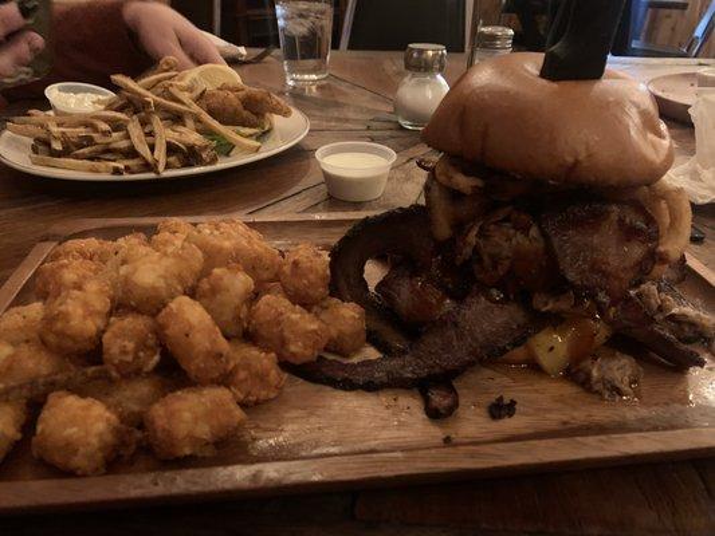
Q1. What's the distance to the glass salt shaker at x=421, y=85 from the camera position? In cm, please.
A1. 78.1

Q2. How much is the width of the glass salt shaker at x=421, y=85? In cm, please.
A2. 4.3

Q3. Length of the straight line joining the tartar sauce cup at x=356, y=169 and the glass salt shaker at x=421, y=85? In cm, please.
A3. 18.2

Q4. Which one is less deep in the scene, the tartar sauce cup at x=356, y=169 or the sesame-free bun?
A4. sesame-free bun

